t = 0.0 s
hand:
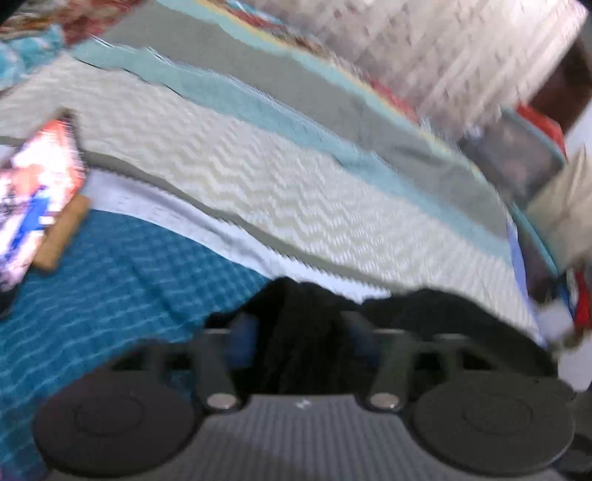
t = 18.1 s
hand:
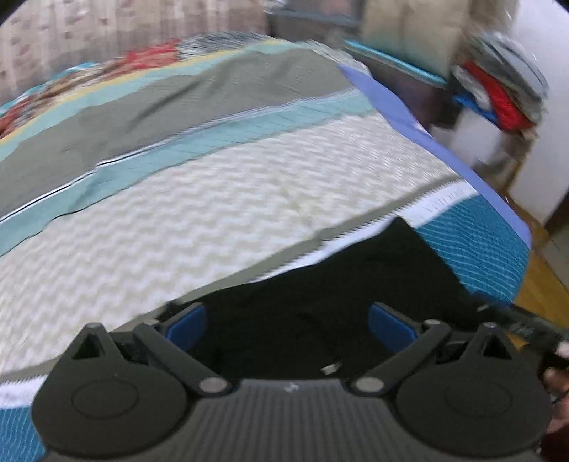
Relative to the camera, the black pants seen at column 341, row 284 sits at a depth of twenty-eight centimetres.
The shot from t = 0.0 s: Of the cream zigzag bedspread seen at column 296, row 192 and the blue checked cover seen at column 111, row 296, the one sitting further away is the cream zigzag bedspread.
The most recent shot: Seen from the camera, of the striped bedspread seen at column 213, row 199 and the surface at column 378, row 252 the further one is the striped bedspread seen at column 213, row 199.
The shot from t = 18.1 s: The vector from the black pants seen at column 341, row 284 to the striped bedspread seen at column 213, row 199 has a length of twenty-two centimetres.
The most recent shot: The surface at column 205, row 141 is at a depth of forty-six centimetres.
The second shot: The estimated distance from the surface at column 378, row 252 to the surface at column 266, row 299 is fourteen centimetres.
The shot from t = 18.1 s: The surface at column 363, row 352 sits twenty-three centimetres from the camera.
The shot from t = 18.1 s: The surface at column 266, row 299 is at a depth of twenty-six centimetres.
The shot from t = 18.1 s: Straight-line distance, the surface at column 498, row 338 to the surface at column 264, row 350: twenty centimetres.
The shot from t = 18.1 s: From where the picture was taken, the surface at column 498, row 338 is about six centimetres away.
